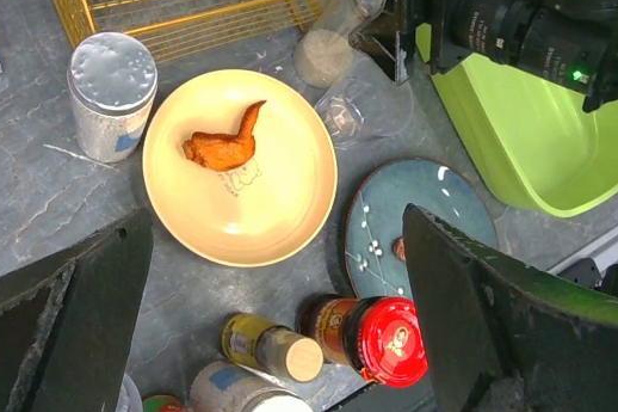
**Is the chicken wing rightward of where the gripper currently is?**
no

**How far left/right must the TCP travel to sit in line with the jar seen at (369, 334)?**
Approximately 6.8 centimeters right.

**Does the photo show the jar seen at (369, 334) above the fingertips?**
No.

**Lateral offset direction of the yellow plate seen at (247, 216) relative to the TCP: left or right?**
Left!

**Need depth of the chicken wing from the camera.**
Looks like 45.6 centimeters.

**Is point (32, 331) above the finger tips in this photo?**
No.

